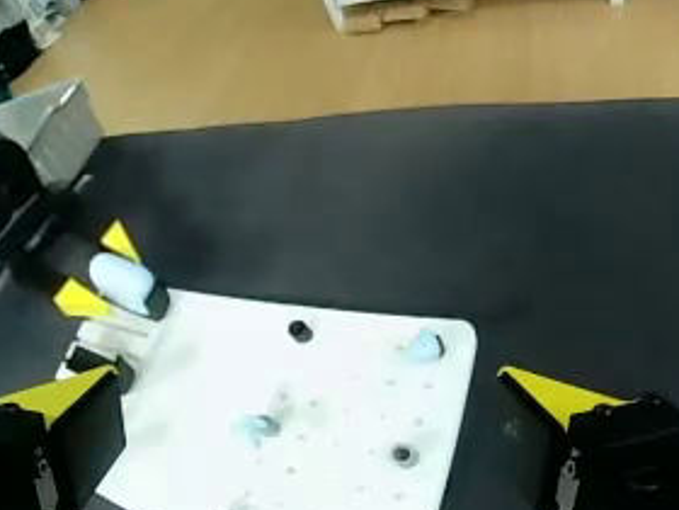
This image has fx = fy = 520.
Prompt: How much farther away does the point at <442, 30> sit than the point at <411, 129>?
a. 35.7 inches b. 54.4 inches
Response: b.

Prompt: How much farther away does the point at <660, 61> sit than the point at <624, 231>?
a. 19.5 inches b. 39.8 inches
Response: b.

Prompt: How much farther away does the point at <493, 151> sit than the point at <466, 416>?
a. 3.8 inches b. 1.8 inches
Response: a.

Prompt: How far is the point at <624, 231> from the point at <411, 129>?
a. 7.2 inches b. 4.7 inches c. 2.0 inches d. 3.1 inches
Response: a.

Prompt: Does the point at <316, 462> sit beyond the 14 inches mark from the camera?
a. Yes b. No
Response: b.

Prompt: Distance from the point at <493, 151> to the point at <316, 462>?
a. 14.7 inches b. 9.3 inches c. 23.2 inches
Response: b.

